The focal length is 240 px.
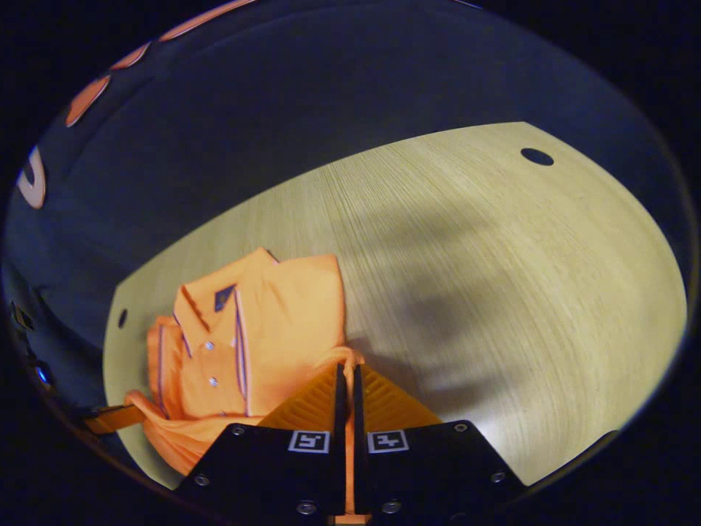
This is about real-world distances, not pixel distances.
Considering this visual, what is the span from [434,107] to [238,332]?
1.332 ft

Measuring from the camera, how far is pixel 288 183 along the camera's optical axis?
1.092ft

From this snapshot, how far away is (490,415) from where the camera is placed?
101 mm

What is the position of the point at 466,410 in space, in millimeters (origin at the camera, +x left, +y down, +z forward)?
(-77, 108, 110)

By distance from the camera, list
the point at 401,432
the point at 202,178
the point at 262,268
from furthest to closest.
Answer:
the point at 202,178 → the point at 262,268 → the point at 401,432

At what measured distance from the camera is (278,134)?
0.839ft

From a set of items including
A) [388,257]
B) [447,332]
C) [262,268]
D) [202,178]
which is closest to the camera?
[447,332]

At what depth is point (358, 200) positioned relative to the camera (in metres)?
0.26

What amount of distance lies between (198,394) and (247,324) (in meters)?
0.11

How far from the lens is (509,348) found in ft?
0.41

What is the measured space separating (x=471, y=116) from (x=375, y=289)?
35.7 cm

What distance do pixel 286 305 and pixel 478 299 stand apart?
14.8 cm

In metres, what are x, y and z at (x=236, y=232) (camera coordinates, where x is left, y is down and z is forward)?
(0.159, -0.049, 0.299)

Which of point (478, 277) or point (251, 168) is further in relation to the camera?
point (251, 168)

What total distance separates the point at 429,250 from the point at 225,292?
21.4 cm

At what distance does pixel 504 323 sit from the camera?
0.446 ft

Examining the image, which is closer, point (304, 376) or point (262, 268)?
point (304, 376)

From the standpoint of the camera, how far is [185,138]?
20.7 centimetres

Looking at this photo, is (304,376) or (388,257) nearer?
(304,376)

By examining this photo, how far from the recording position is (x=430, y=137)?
0.30 m

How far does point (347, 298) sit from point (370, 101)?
279mm

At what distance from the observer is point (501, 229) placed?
18.0 centimetres

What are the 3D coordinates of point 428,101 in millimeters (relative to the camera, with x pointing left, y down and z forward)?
(-113, -262, 245)
